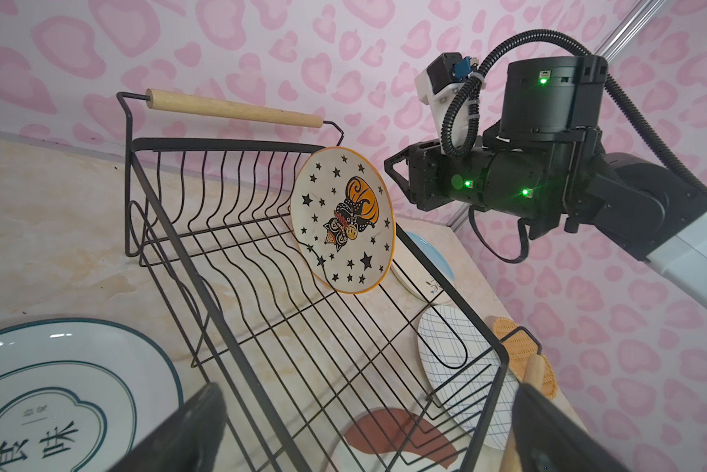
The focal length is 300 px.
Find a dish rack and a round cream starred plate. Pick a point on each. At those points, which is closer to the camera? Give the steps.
Dish rack: at (306, 351), depth ≈ 42.8 cm
Round cream starred plate: at (342, 216), depth ≈ 48.6 cm
Compare the depths: 42.8 < 48.6
Closer to the camera: dish rack
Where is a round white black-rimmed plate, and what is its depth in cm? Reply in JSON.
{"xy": [61, 390], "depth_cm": 27.5}
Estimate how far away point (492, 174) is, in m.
0.281
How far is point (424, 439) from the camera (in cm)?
43.1
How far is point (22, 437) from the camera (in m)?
0.246
